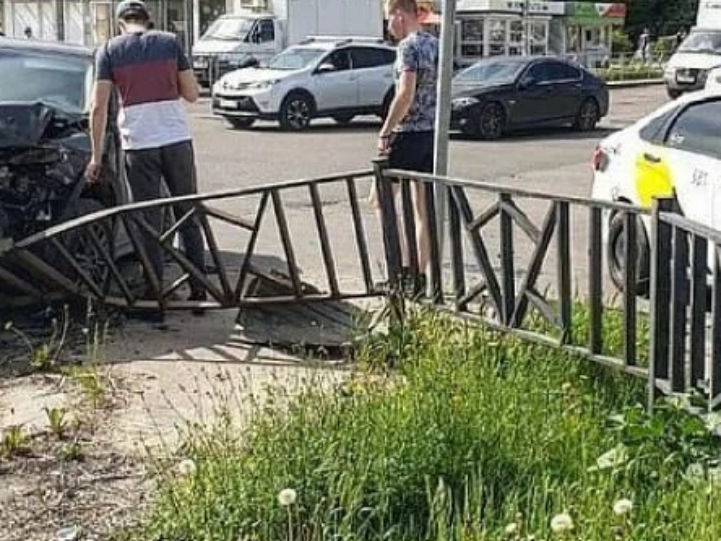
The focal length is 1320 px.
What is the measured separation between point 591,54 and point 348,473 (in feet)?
148

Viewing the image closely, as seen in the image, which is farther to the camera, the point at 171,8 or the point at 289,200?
the point at 171,8

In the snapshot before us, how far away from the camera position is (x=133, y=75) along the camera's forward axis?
8216 mm

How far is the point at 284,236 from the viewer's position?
7451 mm

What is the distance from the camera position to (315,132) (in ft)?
75.6

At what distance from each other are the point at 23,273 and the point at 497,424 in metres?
3.62

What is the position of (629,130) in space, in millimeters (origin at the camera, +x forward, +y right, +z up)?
(9558, 1975, 1026)

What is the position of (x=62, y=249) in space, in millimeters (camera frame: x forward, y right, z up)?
(7367, -1640, 120)

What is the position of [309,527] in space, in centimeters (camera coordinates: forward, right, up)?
(409, -15, -78)

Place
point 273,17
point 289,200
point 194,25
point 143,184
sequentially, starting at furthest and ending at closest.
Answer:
1. point 194,25
2. point 273,17
3. point 289,200
4. point 143,184

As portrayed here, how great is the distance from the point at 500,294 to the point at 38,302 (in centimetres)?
267

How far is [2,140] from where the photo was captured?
7.24m

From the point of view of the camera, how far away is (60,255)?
7.55 meters

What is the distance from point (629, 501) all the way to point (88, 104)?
5.66 meters

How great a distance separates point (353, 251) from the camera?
35.2 feet

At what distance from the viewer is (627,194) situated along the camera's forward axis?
359 inches

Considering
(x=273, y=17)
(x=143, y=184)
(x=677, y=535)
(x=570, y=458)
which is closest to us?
(x=677, y=535)

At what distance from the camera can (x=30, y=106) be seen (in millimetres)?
7575

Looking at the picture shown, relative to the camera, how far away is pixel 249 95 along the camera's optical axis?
22938 mm

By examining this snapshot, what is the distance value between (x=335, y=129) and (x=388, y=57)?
178cm

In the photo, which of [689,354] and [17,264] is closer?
[689,354]

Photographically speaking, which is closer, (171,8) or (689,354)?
(689,354)

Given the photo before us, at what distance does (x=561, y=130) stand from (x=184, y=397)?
18485mm
